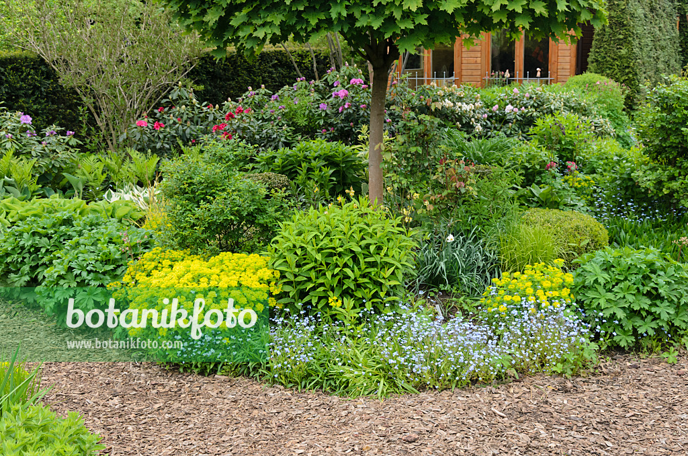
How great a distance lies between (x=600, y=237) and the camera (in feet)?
17.3

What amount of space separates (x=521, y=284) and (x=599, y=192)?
117 inches

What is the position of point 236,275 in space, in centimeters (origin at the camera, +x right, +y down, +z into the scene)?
(-79, 35, 410)

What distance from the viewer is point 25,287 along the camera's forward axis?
4.89m

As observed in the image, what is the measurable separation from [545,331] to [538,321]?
13 centimetres

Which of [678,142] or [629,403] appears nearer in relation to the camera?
[629,403]

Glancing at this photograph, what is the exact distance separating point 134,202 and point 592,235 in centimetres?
488

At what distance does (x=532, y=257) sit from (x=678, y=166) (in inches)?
87.3

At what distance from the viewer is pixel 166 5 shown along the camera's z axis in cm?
459

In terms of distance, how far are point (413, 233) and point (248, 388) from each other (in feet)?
6.59

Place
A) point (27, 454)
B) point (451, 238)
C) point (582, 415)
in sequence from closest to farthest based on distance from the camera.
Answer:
point (27, 454) → point (582, 415) → point (451, 238)

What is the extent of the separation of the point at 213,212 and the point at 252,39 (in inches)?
54.8

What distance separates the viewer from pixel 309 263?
13.7ft

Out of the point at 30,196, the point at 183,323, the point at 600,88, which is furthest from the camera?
the point at 600,88

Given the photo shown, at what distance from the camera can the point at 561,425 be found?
311 centimetres

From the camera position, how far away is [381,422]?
3107mm

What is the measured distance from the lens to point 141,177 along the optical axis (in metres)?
7.40

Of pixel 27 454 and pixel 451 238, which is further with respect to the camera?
pixel 451 238

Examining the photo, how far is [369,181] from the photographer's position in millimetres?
5520

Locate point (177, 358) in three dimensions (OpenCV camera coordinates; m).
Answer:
(-1.14, 0.89, 3.82)

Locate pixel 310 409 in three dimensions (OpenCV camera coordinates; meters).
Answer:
(-0.20, 1.08, 3.33)

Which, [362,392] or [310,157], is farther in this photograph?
[310,157]

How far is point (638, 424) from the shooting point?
3.16m
